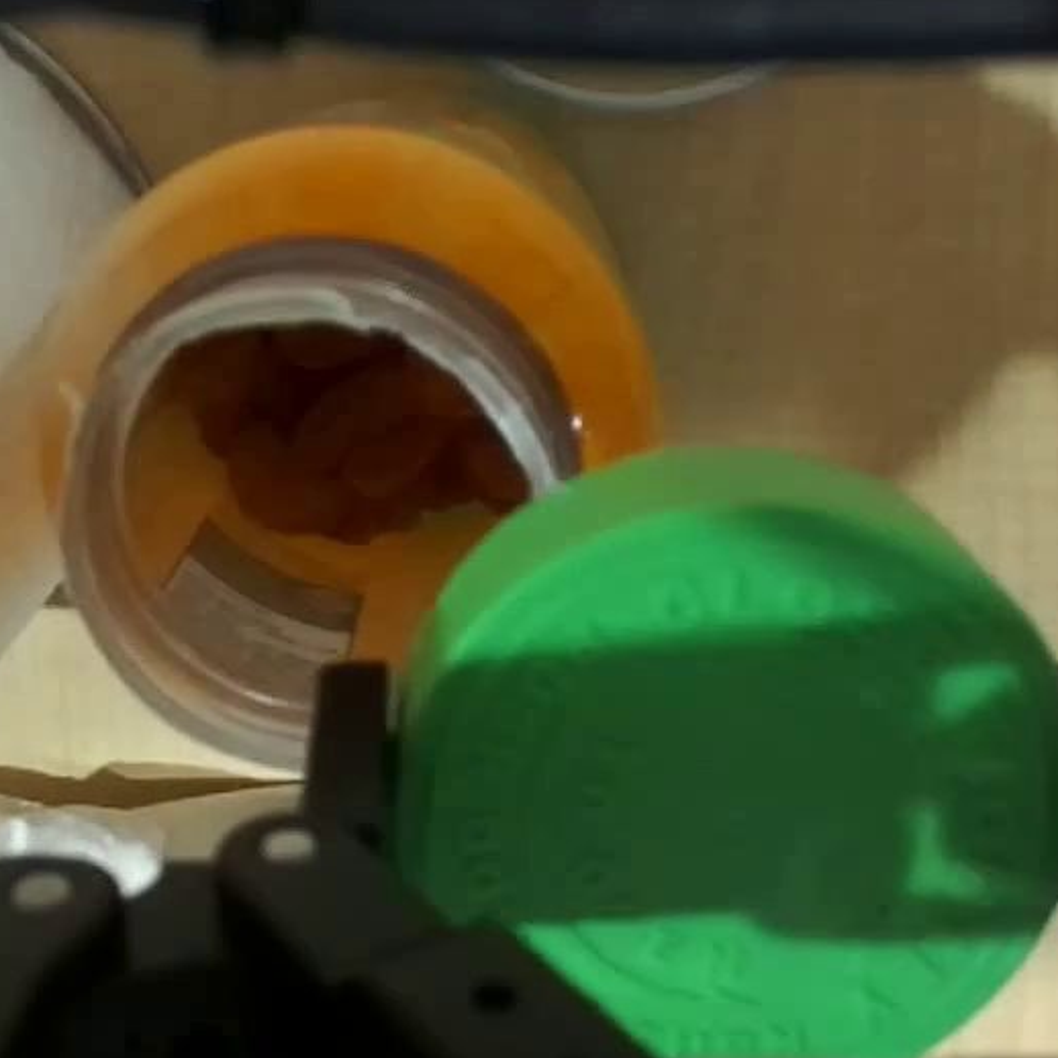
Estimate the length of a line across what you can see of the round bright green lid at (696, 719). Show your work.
Physical size ~ 6.8 cm
Edges: (465, 566), (1031, 942)
Apparent size = sqrt((1031 - 465)**2 + (942 - 566)**2) = 680 px
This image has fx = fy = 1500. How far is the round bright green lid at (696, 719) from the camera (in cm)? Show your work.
Depth = focal length * physical size / apparent size = 1500 * 6.8 / 680 = 15.0 cm
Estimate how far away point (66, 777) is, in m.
0.402
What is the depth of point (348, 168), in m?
0.197
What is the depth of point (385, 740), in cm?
14.5
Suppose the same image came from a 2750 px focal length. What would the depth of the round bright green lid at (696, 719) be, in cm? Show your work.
Depth = focal length * physical size / apparent size = 2750 * 6.8 / 680 = 27.5 cm
